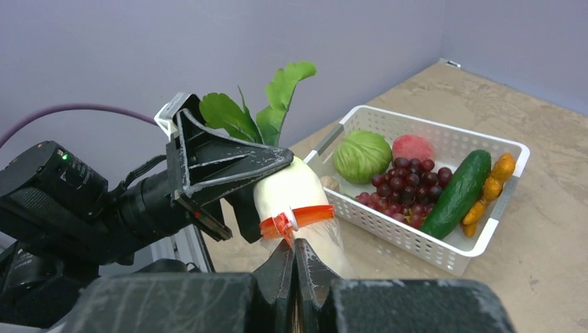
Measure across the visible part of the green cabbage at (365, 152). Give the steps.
Real size ≈ 9.8 cm
Edges: (342, 176), (382, 136)
Size in the image = sqrt((382 - 342)^2 + (176 - 136)^2) = 57 px
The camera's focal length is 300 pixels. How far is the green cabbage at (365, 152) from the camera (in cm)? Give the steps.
Distance from the camera = focal length * real size / size in the image = 300 * 9.8 / 57 = 51.6 cm
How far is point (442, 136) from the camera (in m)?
0.51
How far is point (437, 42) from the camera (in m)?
0.76
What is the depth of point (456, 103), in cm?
65.1
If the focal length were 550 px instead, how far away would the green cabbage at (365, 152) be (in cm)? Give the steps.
Distance from the camera = focal length * real size / size in the image = 550 * 9.8 / 57 = 94.6 cm
